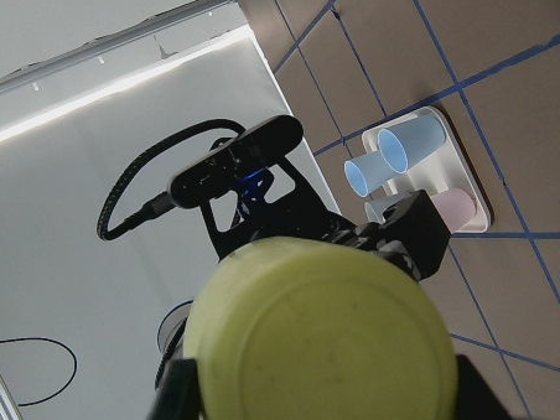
Checking: how far is the spot at (211, 166) from my camera right now?

0.328 meters

Compute the depth of the spot at (337, 144) in camera coordinates.

1.335 meters

Is the separation between the spot at (301, 403) and the camera under 0.06 meters? (Y/N)

N

Give the range difference of the spot at (390, 83) relative to the spot at (514, 160).

0.197 meters

